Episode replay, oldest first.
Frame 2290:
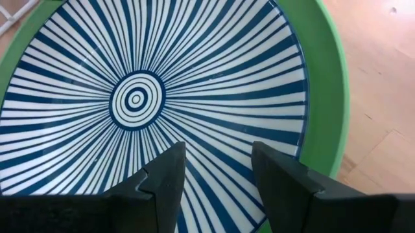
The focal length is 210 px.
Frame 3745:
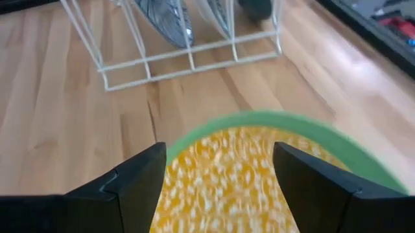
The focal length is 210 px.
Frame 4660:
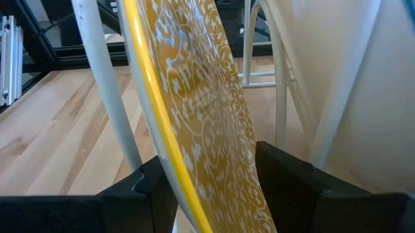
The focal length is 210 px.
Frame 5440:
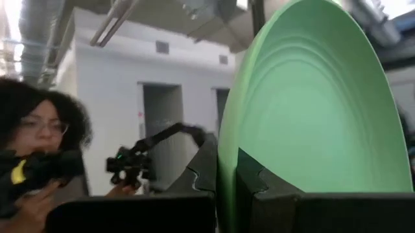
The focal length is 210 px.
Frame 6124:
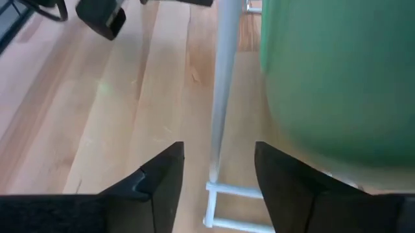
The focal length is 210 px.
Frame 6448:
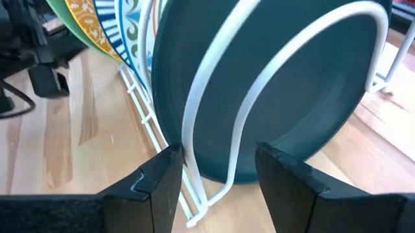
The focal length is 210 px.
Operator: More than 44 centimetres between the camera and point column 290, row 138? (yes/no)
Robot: No
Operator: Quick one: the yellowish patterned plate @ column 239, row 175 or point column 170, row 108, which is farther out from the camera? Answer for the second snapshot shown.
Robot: Point column 170, row 108
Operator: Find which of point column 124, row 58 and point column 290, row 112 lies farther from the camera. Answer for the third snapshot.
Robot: Point column 124, row 58
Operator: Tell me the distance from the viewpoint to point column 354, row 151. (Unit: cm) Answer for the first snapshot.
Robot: 11.5 centimetres
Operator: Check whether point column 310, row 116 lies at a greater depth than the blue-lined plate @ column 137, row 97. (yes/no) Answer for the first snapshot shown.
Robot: No
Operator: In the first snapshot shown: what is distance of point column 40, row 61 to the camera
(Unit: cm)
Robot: 16.8 centimetres
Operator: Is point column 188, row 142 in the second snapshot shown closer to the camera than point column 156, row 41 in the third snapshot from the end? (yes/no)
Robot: Yes
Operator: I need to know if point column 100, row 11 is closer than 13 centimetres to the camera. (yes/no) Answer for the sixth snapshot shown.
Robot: No
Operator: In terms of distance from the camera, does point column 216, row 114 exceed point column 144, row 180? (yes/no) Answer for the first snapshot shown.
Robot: Yes
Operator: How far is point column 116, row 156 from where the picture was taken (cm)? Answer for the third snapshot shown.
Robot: 23.2 centimetres
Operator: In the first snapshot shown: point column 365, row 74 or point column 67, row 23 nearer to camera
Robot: Point column 365, row 74
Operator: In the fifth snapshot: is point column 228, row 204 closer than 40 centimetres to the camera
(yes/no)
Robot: Yes
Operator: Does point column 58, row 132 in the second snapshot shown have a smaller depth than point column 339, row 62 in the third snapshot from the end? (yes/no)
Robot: No
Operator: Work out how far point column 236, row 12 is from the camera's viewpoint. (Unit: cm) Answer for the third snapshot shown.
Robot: 34.8 centimetres
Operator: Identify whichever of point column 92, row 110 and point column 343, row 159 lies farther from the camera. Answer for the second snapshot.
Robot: Point column 92, row 110
